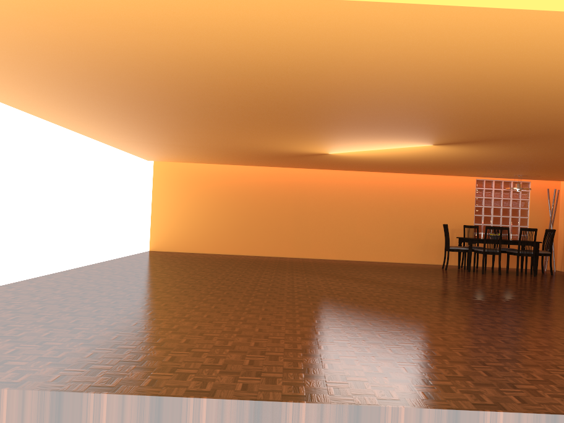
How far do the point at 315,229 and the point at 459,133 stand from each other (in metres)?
5.45

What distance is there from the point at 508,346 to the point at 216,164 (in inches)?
311

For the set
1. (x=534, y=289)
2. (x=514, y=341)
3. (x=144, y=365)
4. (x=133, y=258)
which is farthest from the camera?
(x=133, y=258)

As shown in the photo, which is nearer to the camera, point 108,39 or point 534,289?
point 108,39

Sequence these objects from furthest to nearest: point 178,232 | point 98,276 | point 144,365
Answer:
1. point 178,232
2. point 98,276
3. point 144,365

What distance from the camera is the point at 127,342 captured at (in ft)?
10.7

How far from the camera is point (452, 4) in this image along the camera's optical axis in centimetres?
232

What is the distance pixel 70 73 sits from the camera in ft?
12.8

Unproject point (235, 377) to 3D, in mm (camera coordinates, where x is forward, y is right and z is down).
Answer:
(2637, -224, 799)

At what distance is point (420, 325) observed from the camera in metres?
4.18

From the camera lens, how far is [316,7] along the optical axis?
7.95 ft

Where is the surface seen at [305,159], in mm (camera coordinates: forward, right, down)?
(8750, 381, -823)

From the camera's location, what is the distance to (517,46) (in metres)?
2.78

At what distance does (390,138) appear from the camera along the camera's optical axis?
6101 millimetres

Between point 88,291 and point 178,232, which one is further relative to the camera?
point 178,232

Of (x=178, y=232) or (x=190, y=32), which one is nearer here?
(x=190, y=32)

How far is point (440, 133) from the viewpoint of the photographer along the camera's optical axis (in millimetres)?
5557

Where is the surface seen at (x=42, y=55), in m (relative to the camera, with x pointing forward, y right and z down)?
(3.47, -1.49, -0.97)

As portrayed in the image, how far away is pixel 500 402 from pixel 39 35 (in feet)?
9.88

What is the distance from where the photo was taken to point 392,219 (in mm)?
10688

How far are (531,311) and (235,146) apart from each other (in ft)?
14.0

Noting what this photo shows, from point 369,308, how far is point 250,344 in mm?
1859

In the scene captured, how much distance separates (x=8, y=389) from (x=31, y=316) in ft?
5.40
